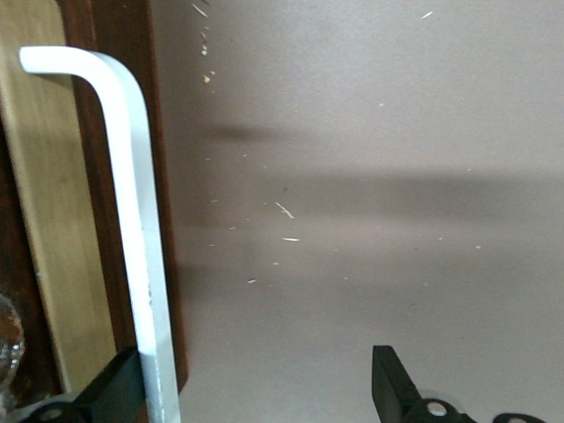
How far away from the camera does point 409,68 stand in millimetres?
236

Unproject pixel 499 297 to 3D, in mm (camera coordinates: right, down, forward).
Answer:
(152, 60, 266)

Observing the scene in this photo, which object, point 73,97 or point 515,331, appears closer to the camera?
point 73,97

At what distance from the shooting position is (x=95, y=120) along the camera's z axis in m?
0.161

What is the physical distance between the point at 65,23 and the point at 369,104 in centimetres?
17.0

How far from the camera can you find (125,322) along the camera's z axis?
0.186m

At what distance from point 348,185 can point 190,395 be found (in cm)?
23.6

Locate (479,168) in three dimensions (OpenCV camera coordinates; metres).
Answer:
(0.127, -0.027, 0.245)

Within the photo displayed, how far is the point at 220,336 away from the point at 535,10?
31.0cm

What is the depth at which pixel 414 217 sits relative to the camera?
26.1cm

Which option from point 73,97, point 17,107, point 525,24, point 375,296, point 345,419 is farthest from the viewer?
point 345,419

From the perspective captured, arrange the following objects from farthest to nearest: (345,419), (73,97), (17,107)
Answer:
(345,419)
(73,97)
(17,107)

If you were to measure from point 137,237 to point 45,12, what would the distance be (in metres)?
0.095

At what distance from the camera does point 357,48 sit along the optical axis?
0.238 metres

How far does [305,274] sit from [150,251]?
0.172 metres

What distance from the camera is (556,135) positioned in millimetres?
231

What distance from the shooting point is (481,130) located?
0.238 m

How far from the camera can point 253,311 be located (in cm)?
30.5

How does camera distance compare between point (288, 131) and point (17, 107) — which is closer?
point (17, 107)

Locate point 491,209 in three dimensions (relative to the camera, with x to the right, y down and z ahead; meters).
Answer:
(0.138, -0.001, 0.250)

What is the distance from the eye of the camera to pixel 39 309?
0.146 m
